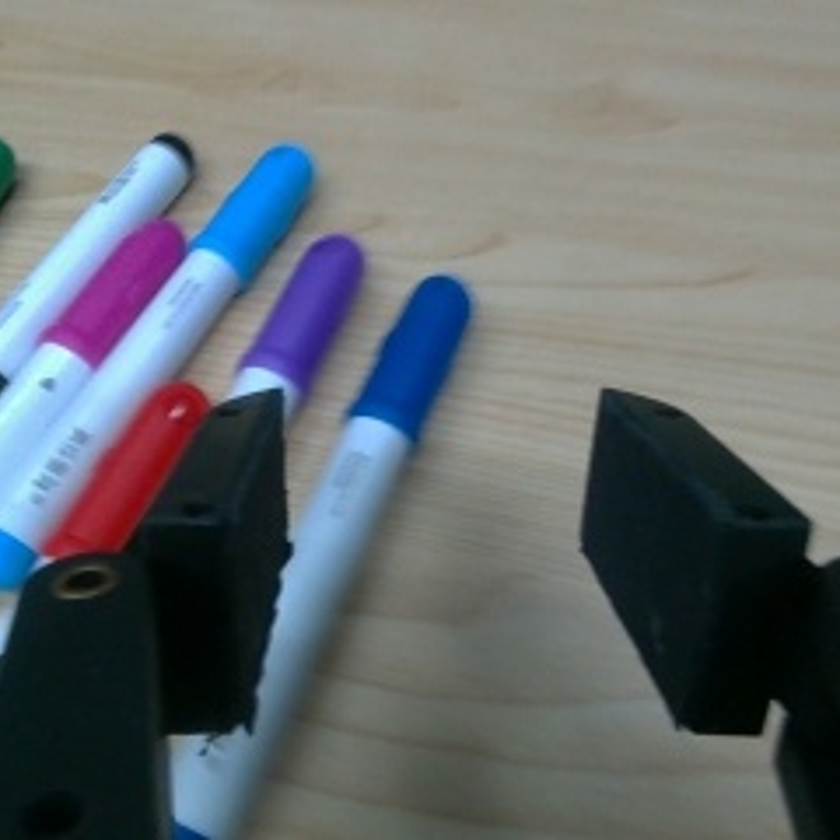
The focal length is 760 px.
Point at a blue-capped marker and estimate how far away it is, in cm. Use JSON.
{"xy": [22, 516], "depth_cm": 14.9}
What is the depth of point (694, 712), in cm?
7.7
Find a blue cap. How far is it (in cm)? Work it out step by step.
Location: (418, 351)
Edges: (386, 339), (450, 367)
Size in pixels = √((450 − 386)² + (367 − 339)²) = 70 px
Real size ≈ 1.6 cm
Distance = focal length × real size ÷ size in pixels = 760 × 1.6 ÷ 70 = 17.4 cm
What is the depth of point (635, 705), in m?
0.140
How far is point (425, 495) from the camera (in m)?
0.165
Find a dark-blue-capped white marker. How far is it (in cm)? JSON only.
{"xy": [222, 761], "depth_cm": 12.3}
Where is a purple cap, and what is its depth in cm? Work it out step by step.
Location: (316, 302)
Edges: (282, 296), (338, 324)
Size in pixels = √((338 − 282)² + (324 − 296)²) = 63 px
Real size ≈ 1.5 cm
Distance = focal length × real size ÷ size in pixels = 760 × 1.5 ÷ 63 = 18.1 cm
